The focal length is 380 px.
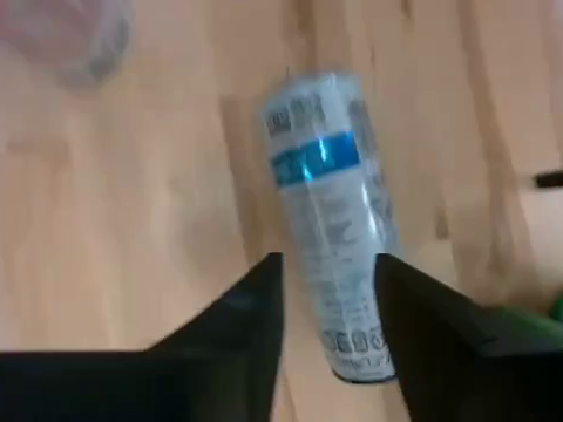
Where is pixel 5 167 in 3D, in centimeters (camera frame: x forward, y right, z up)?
(21.6, -15.2, 2.4)

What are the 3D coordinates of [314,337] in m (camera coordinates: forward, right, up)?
(0.234, 0.021, -0.077)

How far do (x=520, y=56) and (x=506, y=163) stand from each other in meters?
0.071

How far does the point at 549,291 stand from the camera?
24.3 centimetres

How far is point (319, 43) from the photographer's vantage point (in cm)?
22.9

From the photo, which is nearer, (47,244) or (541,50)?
(47,244)

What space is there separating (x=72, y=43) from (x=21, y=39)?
19 mm

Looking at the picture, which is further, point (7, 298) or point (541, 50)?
point (541, 50)

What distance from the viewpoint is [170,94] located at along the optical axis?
0.729ft

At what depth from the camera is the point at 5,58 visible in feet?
0.704

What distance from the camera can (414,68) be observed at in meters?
0.234

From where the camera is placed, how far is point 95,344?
22.4cm

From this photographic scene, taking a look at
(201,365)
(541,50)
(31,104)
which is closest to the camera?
(201,365)

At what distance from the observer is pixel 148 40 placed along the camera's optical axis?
22.0 cm

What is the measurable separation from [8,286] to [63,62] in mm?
127

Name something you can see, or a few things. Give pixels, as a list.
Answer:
- slim white-and-blue can [323,223]

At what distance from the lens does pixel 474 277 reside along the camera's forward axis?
0.788 ft

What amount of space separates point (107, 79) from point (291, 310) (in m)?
0.171
